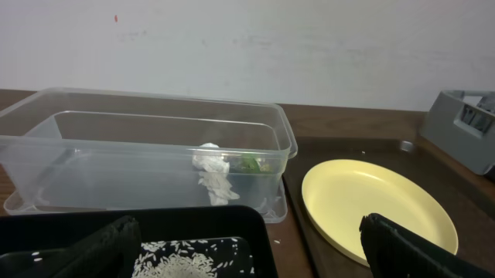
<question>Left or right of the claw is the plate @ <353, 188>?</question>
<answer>right</answer>
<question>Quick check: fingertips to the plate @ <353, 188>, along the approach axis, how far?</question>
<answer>8.9 in</answer>
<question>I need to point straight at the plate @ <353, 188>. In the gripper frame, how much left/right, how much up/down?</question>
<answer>right: 6.0 in, down: 6.1 in</answer>
